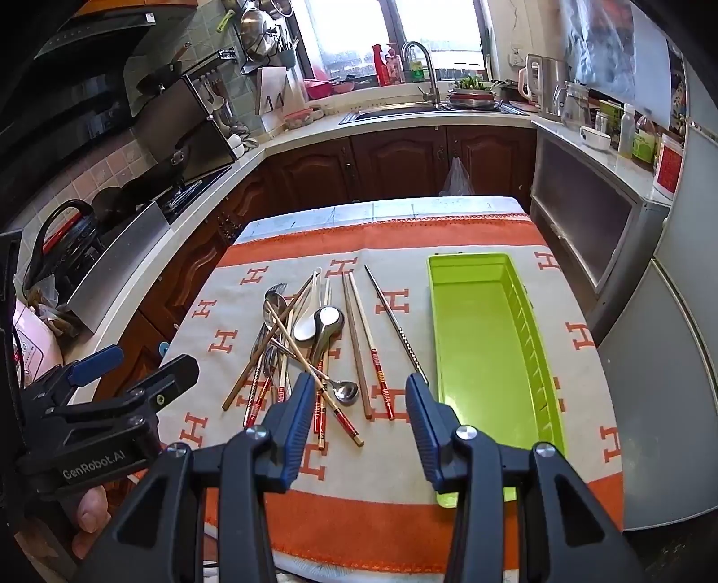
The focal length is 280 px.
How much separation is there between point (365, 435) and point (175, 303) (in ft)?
1.848

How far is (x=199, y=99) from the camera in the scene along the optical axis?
63.2 centimetres

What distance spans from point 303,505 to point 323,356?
0.180 m

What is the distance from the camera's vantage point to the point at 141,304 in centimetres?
45.2

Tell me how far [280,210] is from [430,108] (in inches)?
32.64

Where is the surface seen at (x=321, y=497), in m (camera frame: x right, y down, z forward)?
(-0.038, 0.186, 0.224)

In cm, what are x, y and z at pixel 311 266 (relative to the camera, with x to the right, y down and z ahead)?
(-8.4, -7.5, 47.0)

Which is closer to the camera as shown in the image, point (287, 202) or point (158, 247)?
point (158, 247)

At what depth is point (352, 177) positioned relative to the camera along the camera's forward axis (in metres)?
1.014

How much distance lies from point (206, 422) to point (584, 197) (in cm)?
100.7

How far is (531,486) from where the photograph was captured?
58mm

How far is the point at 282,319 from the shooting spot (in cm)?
38.0

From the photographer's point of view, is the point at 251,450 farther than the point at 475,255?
No

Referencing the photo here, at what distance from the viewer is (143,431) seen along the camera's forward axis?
74 millimetres

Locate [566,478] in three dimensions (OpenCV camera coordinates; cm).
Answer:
(6.1, 5.0, 5.1)

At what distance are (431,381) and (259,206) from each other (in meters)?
0.924

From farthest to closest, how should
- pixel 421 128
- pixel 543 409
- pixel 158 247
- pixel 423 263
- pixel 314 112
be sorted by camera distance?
pixel 314 112, pixel 421 128, pixel 158 247, pixel 423 263, pixel 543 409

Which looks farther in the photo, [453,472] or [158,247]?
[158,247]

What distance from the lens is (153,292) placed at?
1.593ft

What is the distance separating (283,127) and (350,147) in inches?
20.02

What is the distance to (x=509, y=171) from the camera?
89.9 centimetres

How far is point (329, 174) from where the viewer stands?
39.78 inches

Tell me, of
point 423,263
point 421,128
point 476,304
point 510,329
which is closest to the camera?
point 510,329
